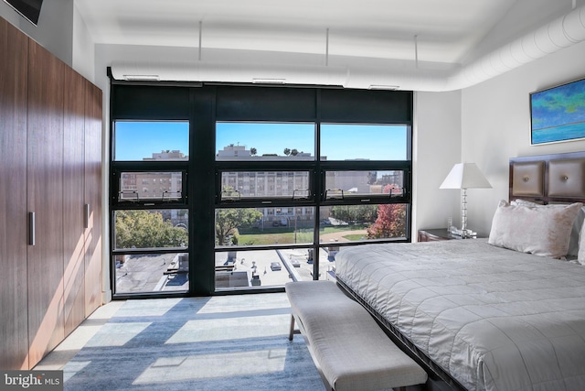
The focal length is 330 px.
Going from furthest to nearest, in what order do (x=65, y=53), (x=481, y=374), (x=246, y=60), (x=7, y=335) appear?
(x=246, y=60) > (x=65, y=53) > (x=7, y=335) > (x=481, y=374)

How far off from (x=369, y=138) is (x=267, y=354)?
3.02 meters

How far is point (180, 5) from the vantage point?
3213 mm

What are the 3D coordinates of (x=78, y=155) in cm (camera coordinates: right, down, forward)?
(-204, -38, 310)

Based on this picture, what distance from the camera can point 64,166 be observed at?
2.84m

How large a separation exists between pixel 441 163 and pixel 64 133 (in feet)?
14.3

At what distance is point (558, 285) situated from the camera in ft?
6.49

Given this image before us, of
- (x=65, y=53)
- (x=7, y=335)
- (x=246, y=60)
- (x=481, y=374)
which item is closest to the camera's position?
(x=481, y=374)

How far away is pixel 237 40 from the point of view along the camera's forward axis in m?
3.77

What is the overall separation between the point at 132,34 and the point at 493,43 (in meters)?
4.17

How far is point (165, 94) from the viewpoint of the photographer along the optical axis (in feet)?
12.9

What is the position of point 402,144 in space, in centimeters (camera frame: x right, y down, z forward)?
(154, -72, 457)

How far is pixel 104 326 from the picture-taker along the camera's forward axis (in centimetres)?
319

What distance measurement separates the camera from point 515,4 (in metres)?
3.53

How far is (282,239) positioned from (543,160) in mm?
2984

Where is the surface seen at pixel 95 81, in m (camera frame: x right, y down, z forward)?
(-2.26, -1.30, 3.73)

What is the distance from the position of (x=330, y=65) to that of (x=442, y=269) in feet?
8.76

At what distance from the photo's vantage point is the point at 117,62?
329cm

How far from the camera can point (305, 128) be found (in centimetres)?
428

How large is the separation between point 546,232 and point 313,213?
2.47m

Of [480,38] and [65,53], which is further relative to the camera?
[480,38]

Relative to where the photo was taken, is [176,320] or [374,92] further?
[374,92]

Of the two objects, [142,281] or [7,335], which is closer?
[7,335]
